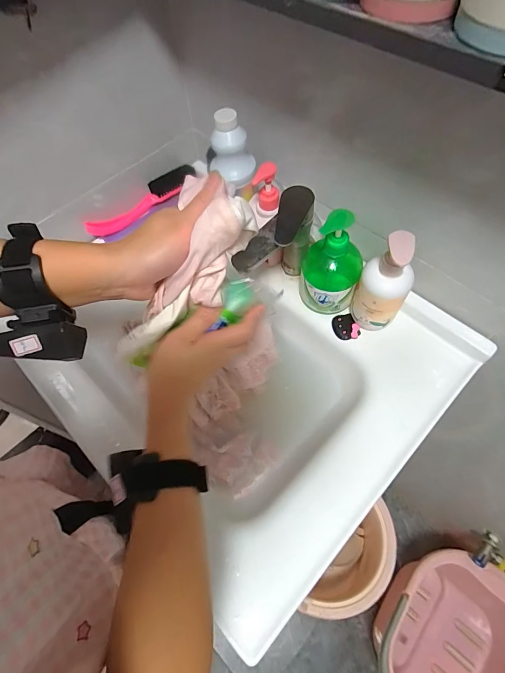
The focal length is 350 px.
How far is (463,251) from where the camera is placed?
0.45 m

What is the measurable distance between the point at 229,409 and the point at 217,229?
32.3 centimetres

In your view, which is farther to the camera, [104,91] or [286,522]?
[104,91]

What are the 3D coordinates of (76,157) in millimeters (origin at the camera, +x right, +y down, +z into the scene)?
(-266, -272, 526)

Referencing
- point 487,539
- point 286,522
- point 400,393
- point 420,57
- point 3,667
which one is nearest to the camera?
point 3,667

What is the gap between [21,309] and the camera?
271 millimetres

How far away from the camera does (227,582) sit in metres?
0.36

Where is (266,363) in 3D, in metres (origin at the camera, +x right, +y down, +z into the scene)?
(0.018, 0.035, 0.445)

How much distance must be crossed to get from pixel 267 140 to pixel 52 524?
560 millimetres

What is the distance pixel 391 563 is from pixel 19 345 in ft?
3.17

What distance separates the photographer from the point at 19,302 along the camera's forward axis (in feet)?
0.86

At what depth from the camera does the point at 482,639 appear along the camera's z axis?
954 millimetres

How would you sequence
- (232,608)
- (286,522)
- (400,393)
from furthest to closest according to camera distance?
(400,393) > (286,522) > (232,608)

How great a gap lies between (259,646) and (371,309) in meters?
0.39

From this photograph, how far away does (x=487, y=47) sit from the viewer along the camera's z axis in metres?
0.22

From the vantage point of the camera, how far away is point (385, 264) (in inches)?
16.06

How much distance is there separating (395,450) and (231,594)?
0.24 m

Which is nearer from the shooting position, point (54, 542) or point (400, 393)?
point (54, 542)

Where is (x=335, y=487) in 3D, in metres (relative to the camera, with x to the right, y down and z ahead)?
(0.099, 0.179, 0.412)

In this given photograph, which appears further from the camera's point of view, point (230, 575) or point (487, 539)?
point (487, 539)

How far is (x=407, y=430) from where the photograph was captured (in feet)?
1.44

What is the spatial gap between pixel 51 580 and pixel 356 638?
1088mm

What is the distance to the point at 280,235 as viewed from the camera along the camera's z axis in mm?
423
